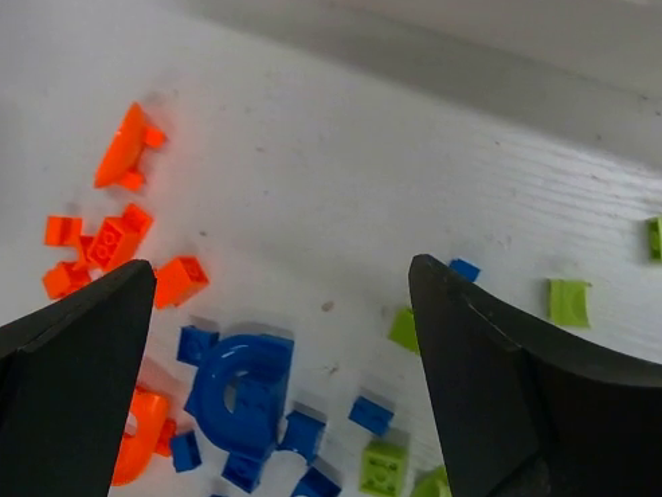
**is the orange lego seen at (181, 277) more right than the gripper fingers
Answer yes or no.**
no

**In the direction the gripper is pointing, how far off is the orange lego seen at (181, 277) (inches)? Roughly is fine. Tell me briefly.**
Around 2 inches forward.

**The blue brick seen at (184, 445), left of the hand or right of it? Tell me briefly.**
Going by the photo, left.

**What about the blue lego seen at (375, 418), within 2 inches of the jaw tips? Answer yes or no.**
no

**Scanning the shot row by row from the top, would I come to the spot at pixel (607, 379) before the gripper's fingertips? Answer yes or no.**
No.

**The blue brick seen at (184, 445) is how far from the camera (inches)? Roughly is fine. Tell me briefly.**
Maybe 10 inches.

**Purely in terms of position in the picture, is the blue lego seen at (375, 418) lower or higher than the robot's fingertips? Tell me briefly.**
In the picture, the blue lego seen at (375, 418) appears lower than the robot's fingertips.

